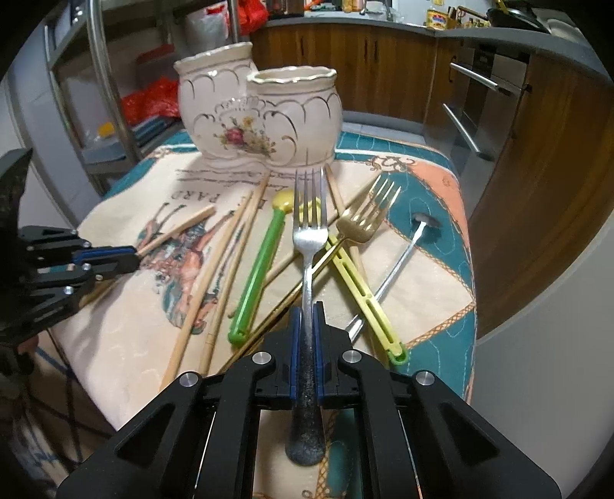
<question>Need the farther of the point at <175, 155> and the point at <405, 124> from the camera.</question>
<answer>point at <405, 124></answer>
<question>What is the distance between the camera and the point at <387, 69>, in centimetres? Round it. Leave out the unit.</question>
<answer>105</answer>
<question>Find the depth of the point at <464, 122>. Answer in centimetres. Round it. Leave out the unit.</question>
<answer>63</answer>
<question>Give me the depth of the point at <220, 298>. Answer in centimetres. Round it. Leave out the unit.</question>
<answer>14</answer>
